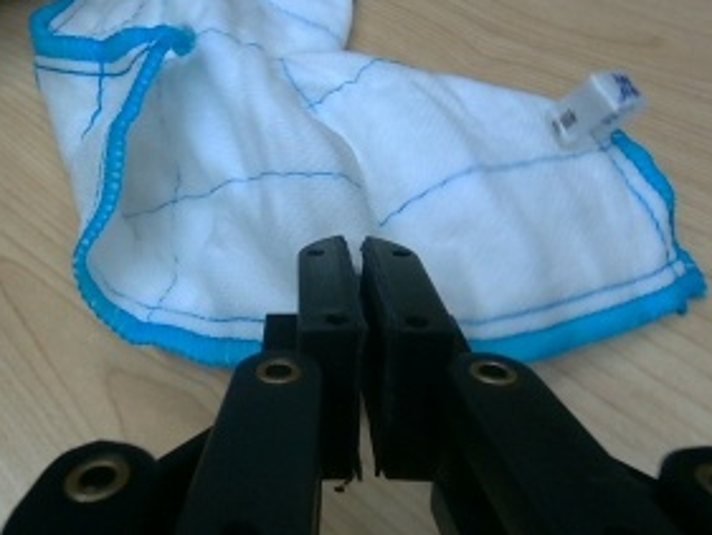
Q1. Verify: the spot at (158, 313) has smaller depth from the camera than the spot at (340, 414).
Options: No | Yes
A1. No

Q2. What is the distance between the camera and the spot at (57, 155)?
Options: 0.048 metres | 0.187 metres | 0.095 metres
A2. 0.187 metres

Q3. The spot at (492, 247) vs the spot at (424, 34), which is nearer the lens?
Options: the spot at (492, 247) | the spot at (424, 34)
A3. the spot at (492, 247)

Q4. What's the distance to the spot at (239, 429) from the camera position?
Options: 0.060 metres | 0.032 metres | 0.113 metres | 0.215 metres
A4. 0.060 metres

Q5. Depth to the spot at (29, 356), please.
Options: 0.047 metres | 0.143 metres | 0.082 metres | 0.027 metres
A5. 0.143 metres

